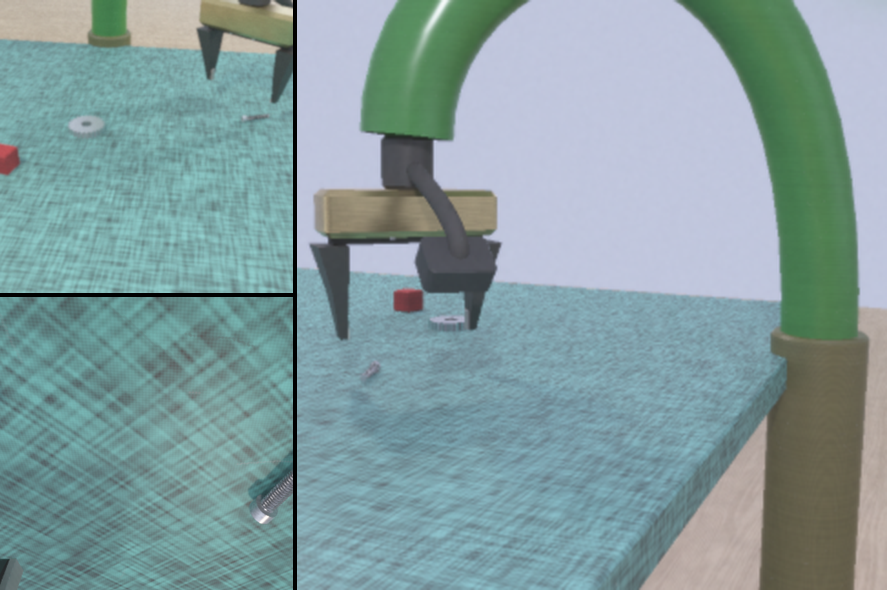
Out of the bolt at (292, 481) and point (89, 516), which one is the farther away? Answer in a sentence. Between the bolt at (292, 481) and point (89, 516), the one lying at greater depth is point (89, 516).
Out of point (217, 539) and point (129, 580), which one is the farther away? Answer in a sentence. Between point (217, 539) and point (129, 580), the one lying at greater depth is point (129, 580).
Out of point (102, 325) and point (3, 510), which one is the farther away? Answer in a sentence. Between point (102, 325) and point (3, 510), the one lying at greater depth is point (3, 510).
Out of point (64, 565) and point (101, 351), which one is the farther away? Answer in a sentence. Between point (64, 565) and point (101, 351), the one lying at greater depth is point (64, 565).
